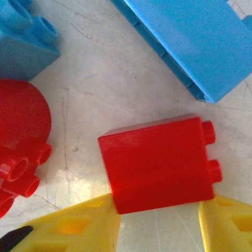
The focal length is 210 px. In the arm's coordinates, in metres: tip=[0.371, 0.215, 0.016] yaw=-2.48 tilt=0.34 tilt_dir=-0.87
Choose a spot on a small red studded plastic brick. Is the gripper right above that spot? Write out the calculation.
Small red studded plastic brick: pixel (156, 162)
Going straight down, the gripper lands at: (159, 201)
Error right in the image: about 0.000 m
Error up in the image: about 0.024 m
Image right, in the arm's axes = (cos(yaw), sin(yaw)) = (cos(-2.48), sin(-2.48)) = (-0.789, -0.614)
Image up, in the arm's axes = (-sin(yaw), cos(yaw)) = (0.614, -0.789)
Move = error right * image right + error up * image up = 0.000 * (-0.789, -0.614) + 0.024 * (0.614, -0.789) = (0.015, -0.019) m
Goal = tip + move = (0.371, 0.215) + (0.015, -0.019) = (0.386, 0.196) m
Length of the move = sqrt(0.015^2 + (-0.019)^2) = 0.024 m
Lined up (within 0.02 m)? 0.024 >= 0.02, so no
